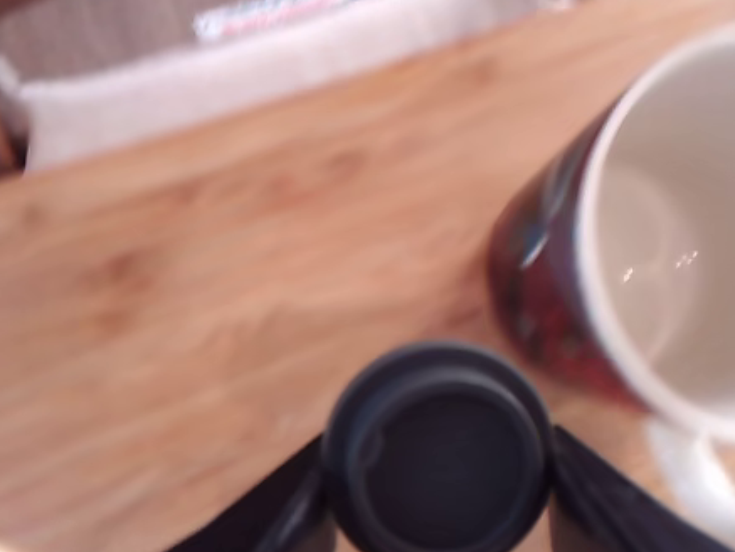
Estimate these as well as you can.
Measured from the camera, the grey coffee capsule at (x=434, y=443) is 4.2 inches away.
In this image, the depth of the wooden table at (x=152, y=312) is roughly 8.5 inches.
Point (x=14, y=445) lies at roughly 8.2 inches from the camera.
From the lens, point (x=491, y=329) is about 9.2 inches away.
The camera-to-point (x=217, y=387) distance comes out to 8.6 inches.
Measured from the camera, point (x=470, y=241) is 9.3 inches away.
